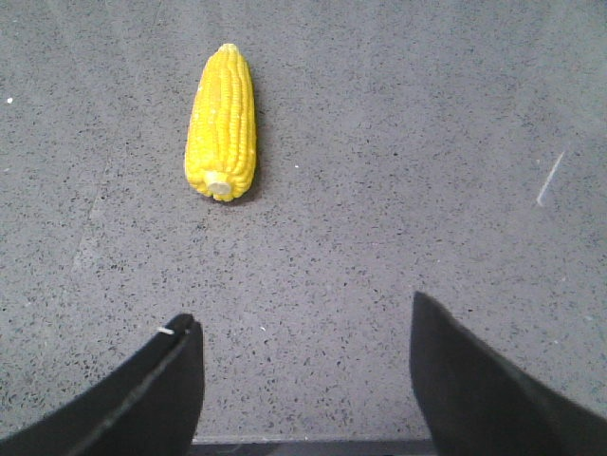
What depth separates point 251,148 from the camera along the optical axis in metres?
0.35

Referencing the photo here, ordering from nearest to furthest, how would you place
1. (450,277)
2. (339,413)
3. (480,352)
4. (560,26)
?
(480,352) < (339,413) < (450,277) < (560,26)

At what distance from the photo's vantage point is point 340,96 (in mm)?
435

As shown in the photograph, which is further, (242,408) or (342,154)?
(342,154)

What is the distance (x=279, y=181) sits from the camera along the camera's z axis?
37.1cm

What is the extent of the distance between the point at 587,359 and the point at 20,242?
38.0 centimetres

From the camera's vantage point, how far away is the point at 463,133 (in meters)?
0.40

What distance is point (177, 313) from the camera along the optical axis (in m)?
0.30

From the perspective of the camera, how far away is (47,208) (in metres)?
0.35

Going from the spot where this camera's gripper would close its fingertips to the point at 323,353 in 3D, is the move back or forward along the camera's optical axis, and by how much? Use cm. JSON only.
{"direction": "forward", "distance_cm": 16.8}

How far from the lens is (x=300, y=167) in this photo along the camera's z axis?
1.248ft

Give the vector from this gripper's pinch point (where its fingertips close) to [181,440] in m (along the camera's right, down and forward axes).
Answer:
(-0.028, 0.015, -0.018)

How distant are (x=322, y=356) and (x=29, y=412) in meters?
0.17

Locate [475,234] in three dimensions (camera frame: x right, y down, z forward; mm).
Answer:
(126, 12, 338)

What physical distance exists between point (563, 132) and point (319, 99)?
0.21 meters

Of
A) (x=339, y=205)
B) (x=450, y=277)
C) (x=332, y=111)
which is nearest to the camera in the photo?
(x=450, y=277)

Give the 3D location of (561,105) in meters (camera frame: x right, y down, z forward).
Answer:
(0.234, -0.100, 0.424)

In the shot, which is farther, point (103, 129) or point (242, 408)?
point (103, 129)

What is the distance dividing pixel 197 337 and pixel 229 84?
303 millimetres

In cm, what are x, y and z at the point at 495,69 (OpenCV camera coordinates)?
(19.0, -14.3, 45.8)

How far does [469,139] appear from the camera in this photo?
399 millimetres

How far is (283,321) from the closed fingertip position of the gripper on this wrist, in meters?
0.18

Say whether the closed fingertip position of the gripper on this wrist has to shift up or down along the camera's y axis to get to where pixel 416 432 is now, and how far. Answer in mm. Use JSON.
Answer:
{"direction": "down", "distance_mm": 86}

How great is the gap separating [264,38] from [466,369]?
0.47 metres

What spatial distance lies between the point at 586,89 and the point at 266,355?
0.38 m

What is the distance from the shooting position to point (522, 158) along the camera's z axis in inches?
15.13

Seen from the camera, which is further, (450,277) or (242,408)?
(450,277)
